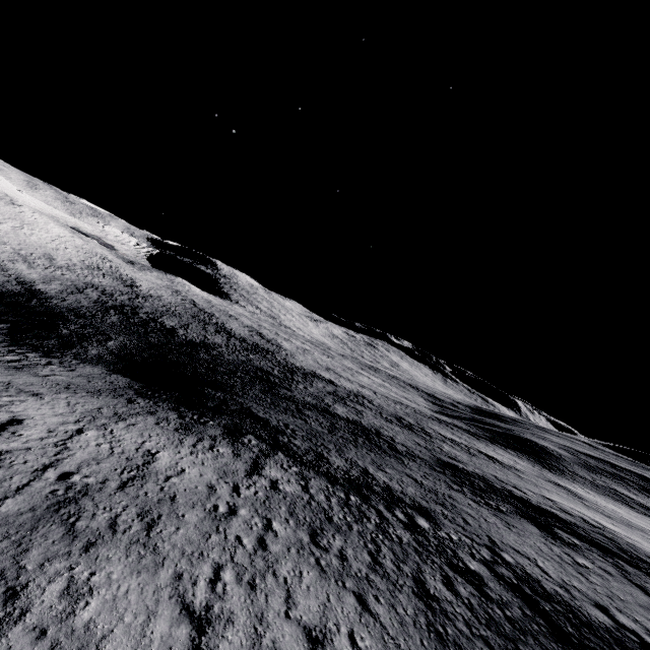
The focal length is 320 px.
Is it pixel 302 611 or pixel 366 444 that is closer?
pixel 302 611

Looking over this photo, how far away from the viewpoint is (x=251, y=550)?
11.7 metres

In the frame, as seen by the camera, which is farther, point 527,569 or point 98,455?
point 527,569

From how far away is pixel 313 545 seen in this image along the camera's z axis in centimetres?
1334

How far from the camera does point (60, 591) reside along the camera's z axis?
7.79 meters

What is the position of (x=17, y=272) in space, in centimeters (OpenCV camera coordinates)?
(-5908, -1006, 6250)

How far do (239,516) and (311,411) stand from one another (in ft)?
86.5

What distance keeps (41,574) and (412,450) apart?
33845 mm

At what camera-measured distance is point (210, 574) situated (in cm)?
999

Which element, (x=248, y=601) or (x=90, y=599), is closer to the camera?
(x=90, y=599)

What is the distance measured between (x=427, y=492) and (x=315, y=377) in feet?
151

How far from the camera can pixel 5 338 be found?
36.8 metres

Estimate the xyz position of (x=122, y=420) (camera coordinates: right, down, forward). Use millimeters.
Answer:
(-13190, 6248, 21156)

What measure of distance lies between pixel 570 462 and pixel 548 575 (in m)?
66.1

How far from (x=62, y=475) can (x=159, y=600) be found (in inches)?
286

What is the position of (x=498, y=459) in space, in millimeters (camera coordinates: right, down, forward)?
(25941, 20160, 48688)

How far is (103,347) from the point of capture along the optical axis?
45.0 m

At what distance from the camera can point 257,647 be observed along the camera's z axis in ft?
26.7

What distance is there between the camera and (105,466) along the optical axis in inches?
563

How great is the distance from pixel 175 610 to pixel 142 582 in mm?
1272

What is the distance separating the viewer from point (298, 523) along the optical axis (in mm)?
14688

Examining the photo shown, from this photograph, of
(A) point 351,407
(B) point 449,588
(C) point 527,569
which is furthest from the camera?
(A) point 351,407

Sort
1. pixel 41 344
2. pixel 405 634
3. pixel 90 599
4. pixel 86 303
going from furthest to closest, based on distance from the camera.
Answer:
pixel 86 303, pixel 41 344, pixel 405 634, pixel 90 599
